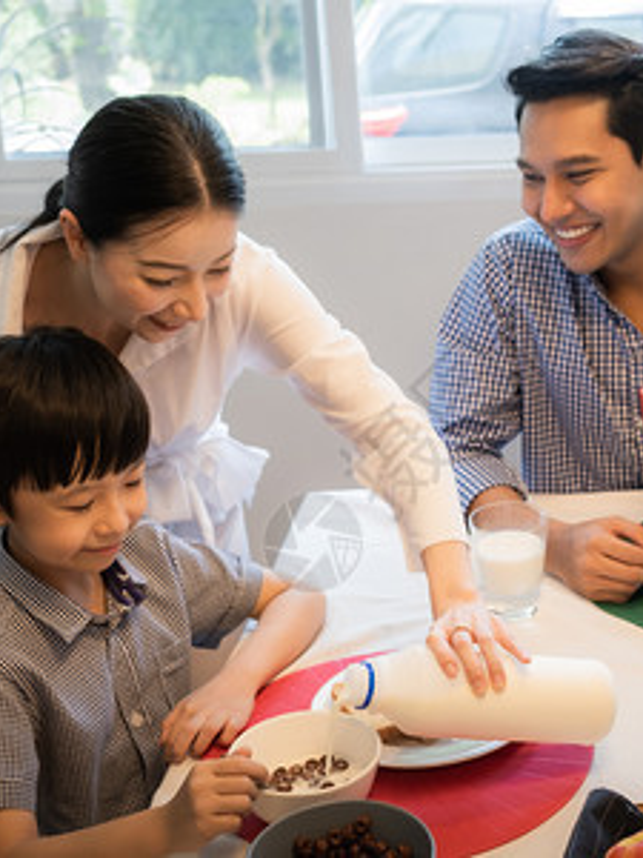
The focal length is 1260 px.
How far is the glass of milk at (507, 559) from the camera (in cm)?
135.4
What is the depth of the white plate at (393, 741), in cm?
108.8
